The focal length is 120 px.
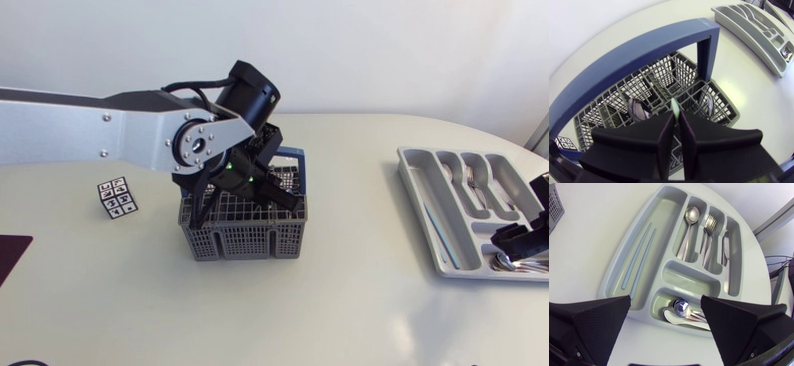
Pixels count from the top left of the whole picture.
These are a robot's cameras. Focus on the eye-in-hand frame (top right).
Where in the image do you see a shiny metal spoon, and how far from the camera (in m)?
[637,108], 0.114 m

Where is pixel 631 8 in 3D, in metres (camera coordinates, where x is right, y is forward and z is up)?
(-0.210, 0.447, 0.414)

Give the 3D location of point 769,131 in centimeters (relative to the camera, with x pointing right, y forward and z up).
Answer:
(24.4, 20.2, -10.9)

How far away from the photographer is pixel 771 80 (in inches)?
10.03

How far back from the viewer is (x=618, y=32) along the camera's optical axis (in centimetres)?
40.6

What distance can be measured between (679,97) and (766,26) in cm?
58.9

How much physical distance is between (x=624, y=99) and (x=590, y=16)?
507 millimetres

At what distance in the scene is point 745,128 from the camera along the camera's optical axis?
8.59 inches

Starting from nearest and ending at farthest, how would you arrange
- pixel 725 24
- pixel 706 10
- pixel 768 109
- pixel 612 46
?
pixel 768 109
pixel 725 24
pixel 612 46
pixel 706 10

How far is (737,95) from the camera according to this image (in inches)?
9.99

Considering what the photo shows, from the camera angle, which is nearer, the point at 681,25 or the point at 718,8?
the point at 681,25

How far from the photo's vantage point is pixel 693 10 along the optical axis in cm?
42.5

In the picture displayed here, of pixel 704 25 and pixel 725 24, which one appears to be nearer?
pixel 704 25

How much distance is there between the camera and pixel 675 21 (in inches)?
15.55

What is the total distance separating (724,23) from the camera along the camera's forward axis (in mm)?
341

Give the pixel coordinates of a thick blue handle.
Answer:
[636, 56]

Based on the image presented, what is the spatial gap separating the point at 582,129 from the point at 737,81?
353 millimetres

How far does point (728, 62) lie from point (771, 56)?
19.3cm

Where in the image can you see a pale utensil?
(675, 108)

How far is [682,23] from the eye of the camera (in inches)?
2.49
